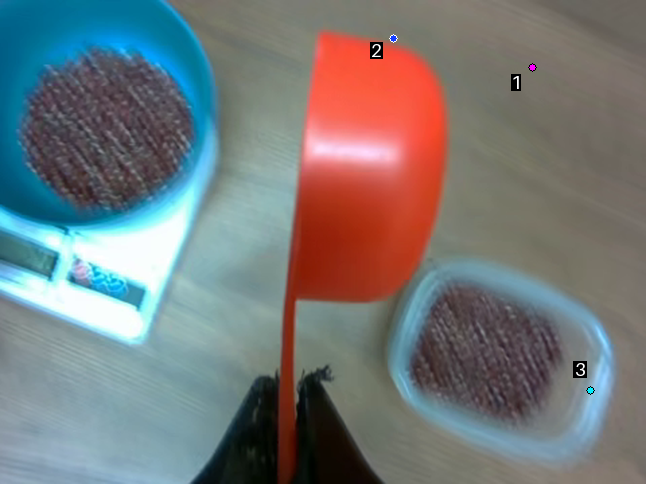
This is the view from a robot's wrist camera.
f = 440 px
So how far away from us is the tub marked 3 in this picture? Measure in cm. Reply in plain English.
The depth is 33.7 centimeters.
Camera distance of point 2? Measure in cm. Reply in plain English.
Approximately 40.3 centimeters.
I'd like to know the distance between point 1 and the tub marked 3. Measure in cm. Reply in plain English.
About 28.8 centimeters.
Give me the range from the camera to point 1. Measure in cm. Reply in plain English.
42.0 centimeters.
